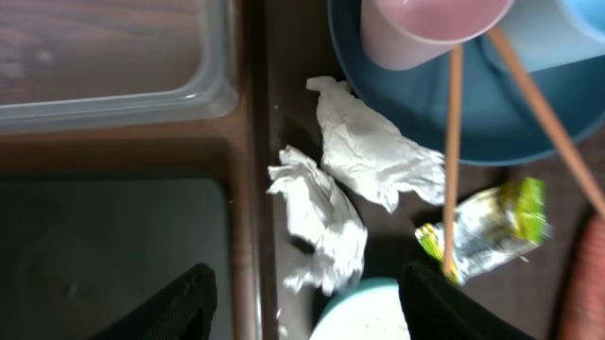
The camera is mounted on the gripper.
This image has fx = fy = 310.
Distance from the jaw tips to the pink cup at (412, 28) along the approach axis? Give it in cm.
9.8 cm
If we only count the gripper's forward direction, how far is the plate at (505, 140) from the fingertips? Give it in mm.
133 mm
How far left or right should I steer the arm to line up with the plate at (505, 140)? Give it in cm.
14.3 cm to the right
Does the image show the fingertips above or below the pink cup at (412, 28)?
Below
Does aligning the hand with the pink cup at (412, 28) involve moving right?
Yes
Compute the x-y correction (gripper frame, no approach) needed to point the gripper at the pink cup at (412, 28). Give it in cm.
5.5 cm to the right, 6.9 cm up
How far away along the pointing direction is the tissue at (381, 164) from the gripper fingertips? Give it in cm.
11.8 cm
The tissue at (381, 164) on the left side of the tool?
No
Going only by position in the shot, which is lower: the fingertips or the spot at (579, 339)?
The spot at (579, 339)
